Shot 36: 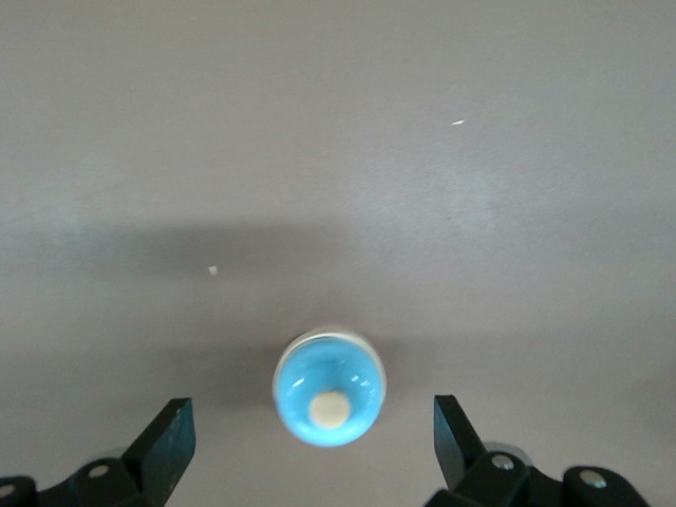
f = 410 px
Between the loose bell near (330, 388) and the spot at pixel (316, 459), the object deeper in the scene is the spot at pixel (316, 459).
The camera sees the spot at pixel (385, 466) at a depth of 0.247 meters.
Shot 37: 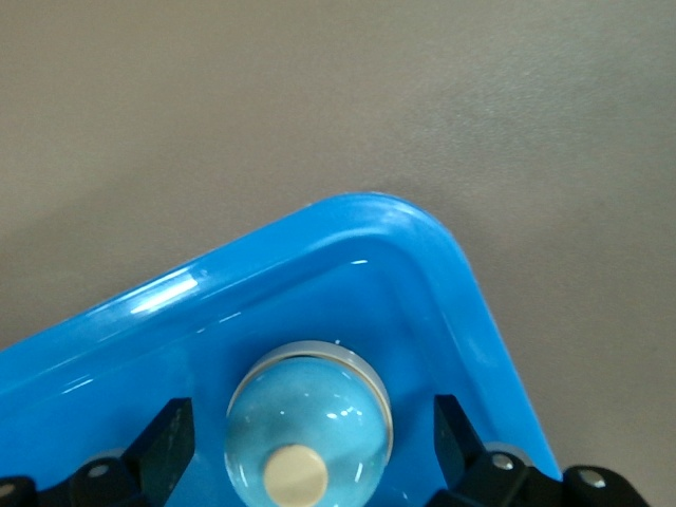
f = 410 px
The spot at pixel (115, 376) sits 0.169 meters from the camera.
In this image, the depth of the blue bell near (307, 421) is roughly 0.126 meters.
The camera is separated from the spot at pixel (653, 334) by 0.160 meters.
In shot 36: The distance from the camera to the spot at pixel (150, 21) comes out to 0.228 meters.
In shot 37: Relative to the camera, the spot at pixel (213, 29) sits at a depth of 0.161 meters.
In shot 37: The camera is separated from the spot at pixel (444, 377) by 0.154 meters.
